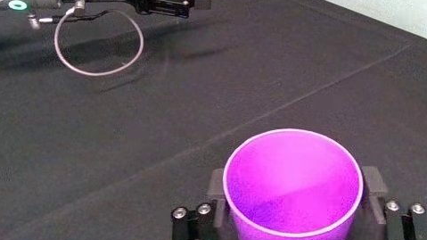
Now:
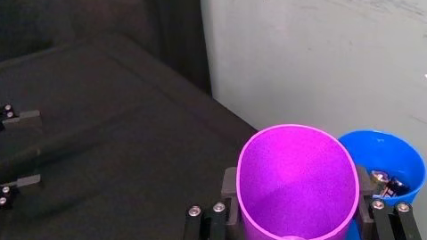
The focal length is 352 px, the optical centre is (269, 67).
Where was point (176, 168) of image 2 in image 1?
[302, 38]
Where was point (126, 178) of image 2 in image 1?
[258, 41]
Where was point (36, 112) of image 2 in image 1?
out of view
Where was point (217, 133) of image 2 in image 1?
[335, 20]
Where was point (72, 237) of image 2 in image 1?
[222, 70]
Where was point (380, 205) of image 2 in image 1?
on the gripper
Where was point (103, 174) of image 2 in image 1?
[237, 38]
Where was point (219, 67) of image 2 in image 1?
hidden
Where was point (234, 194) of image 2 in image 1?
on the gripper
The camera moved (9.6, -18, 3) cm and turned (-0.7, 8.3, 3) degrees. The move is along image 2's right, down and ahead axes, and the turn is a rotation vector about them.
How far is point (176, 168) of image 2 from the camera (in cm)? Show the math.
Same point in image 1: (302, 38)
Lens distortion: small
Corrected for the turn = (302, 38) rotated by (0.7, -8.3, -3) degrees = (249, 33)
Parallax in y = 33 - 168 = -135 px
Pixels from centre = 33 - 67 = -34 px
Depth = (focal length * move down - pixels from centre * move ahead) / parallax = (352 * (-18) - (-34) * 3) / (-135) = (-6336 - (-102)) / (-135) = -6234 / (-135) = 46.2 cm
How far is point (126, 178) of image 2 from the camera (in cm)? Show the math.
Same point in image 1: (258, 41)
Lens distortion: small
Corrected for the turn = (258, 41) rotated by (0.7, -8.3, -3) degrees = (205, 38)
Parallax in y = 38 - 178 = -140 px
Pixels from centre = 38 - 67 = -29 px
Depth = (focal length * move down - pixels from centre * move ahead) / parallax = (352 * (-18) - (-29) * 3) / (-140) = (-6336 - (-87)) / (-140) = -6249 / (-140) = 44.6 cm
